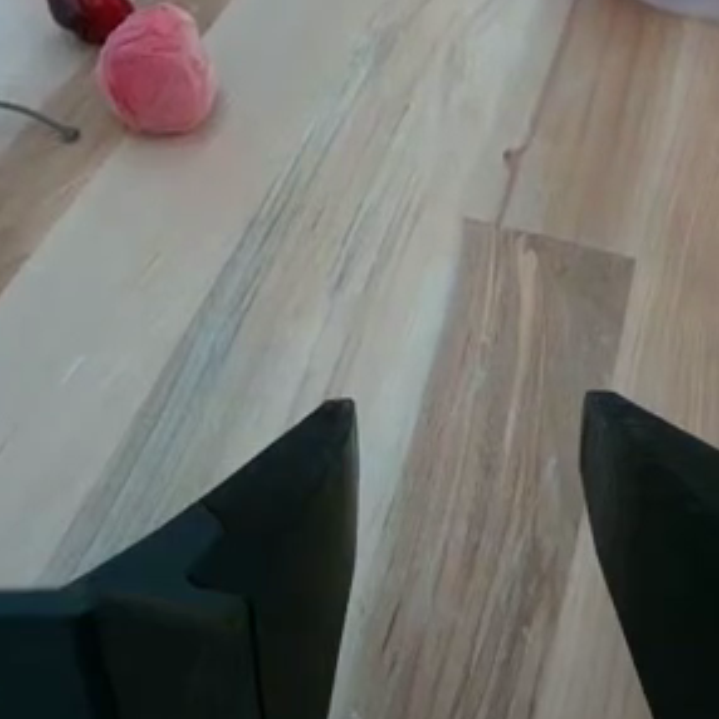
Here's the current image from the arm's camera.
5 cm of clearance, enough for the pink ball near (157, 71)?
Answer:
yes
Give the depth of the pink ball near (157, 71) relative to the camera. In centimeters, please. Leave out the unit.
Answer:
19.7
